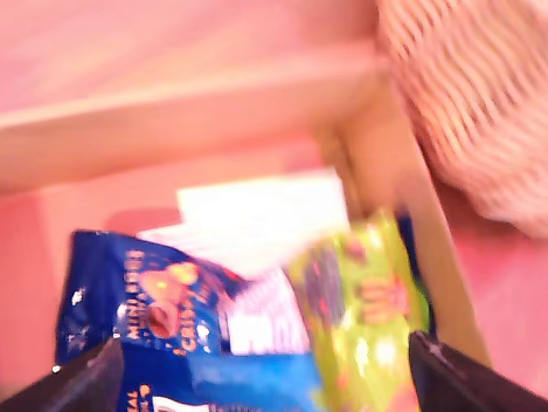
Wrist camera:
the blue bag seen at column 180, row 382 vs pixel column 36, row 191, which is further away pixel column 36, row 191
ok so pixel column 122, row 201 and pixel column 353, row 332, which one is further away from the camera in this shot pixel column 122, row 201
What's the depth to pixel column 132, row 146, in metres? 0.233 m
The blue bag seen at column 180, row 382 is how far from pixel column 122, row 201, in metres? 0.091 m
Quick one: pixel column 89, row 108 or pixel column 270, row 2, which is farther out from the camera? pixel column 270, row 2
